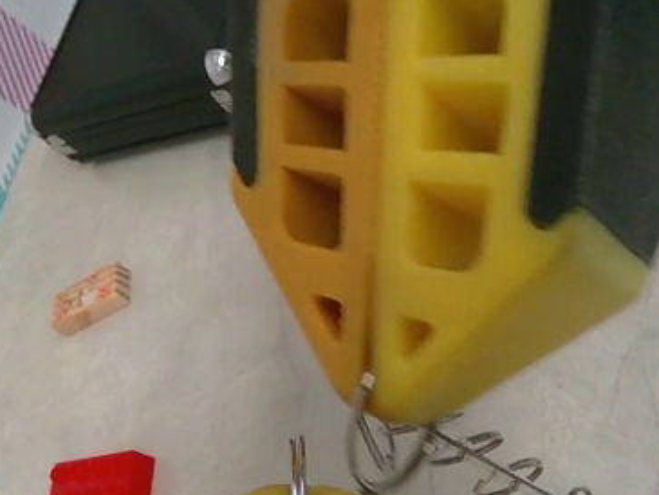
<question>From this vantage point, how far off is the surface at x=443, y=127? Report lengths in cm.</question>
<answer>8.5</answer>
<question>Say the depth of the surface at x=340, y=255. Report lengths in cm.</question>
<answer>9.3</answer>
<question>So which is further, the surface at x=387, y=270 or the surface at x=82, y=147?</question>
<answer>surface at x=82, y=147</answer>
